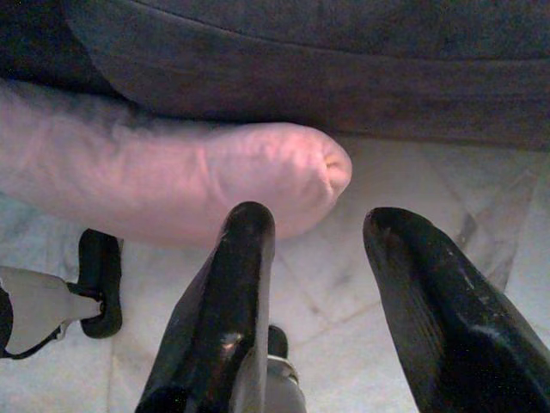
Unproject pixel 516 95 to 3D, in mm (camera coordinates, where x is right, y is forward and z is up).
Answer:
(198, 280, 89)

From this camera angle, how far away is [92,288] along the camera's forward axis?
590 millimetres

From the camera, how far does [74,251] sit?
2.156 ft

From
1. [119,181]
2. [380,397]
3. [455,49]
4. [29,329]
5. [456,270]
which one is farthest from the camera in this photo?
[380,397]

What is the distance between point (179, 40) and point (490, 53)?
0.216 meters

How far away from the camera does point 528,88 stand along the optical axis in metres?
0.269

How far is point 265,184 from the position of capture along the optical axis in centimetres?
28.8

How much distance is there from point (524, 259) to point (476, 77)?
52.7 centimetres

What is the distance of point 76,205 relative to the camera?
0.336 m

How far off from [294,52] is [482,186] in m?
0.553

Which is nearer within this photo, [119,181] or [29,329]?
[119,181]

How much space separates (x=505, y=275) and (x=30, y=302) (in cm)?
74.8

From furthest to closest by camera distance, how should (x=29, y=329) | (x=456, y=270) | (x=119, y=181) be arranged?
1. (x=29, y=329)
2. (x=119, y=181)
3. (x=456, y=270)

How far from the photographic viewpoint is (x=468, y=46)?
23.4 centimetres

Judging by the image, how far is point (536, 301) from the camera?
629 millimetres

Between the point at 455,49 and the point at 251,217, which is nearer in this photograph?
the point at 251,217

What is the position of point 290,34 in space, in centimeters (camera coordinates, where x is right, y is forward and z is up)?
(1.1, 23.3, 11.5)

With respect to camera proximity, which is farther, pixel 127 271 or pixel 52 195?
pixel 127 271

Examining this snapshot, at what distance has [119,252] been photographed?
651 millimetres

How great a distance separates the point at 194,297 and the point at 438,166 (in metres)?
0.672

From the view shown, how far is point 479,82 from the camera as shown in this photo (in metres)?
0.265

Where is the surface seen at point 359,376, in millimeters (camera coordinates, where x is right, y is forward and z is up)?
(143, 576, -288)

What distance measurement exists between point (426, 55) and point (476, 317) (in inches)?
9.23
